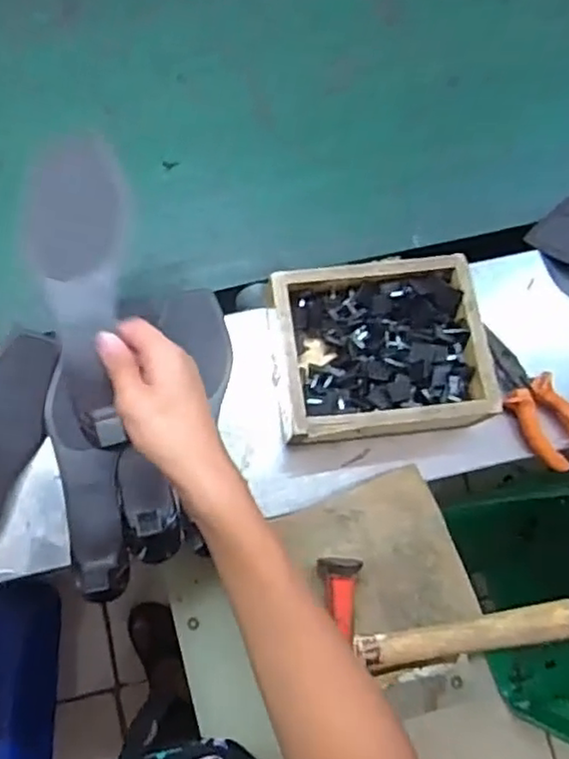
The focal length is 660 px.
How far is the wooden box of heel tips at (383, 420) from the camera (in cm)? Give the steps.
Opposite edges: (276, 360), (486, 337)
Real size ≈ 19.0 cm
Size in pixels = √((486 − 276)² + (360 − 337)²) = 211 px
Depth = focal length × real size / size in pixels = 660 × 19.0 / 211 = 59.4 cm
